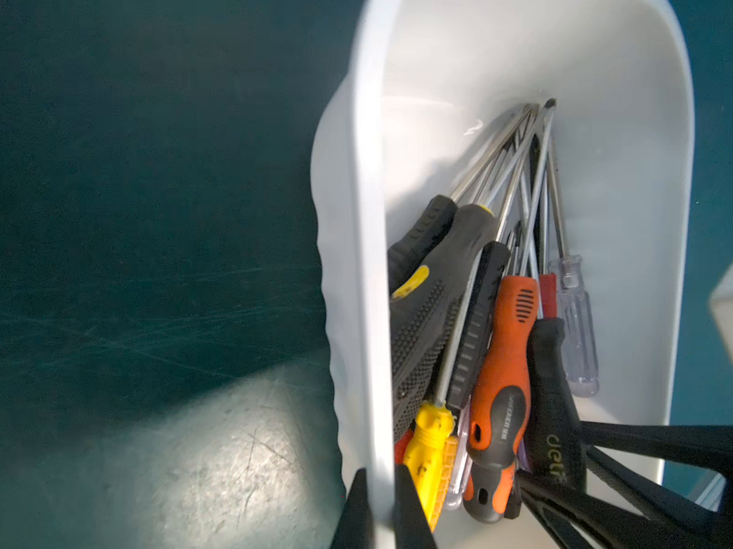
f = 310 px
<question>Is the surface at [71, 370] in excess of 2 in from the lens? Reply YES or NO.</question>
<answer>YES</answer>
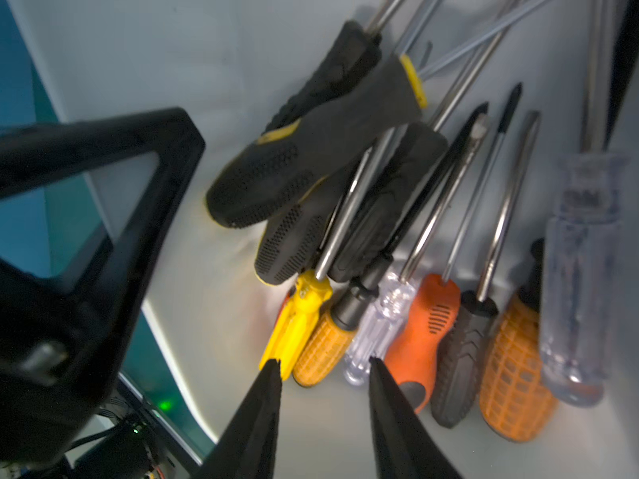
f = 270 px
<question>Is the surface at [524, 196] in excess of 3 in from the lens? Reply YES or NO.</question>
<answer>YES</answer>
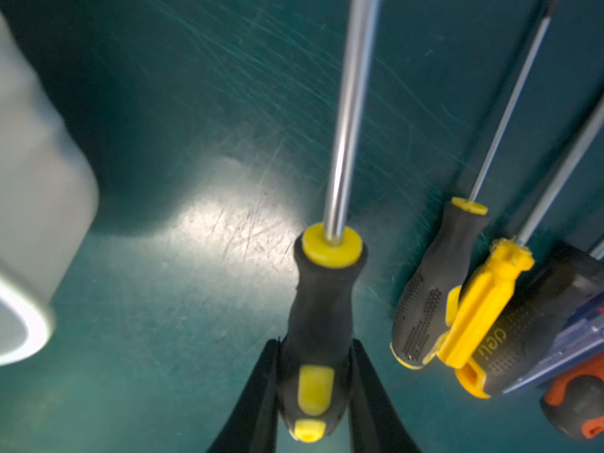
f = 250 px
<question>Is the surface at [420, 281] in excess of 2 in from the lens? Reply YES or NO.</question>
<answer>YES</answer>
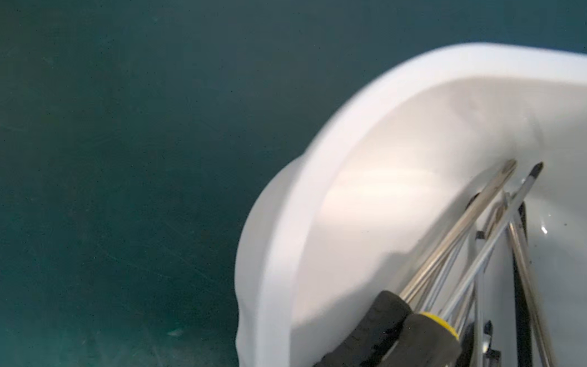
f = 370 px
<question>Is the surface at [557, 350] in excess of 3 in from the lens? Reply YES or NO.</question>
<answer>YES</answer>
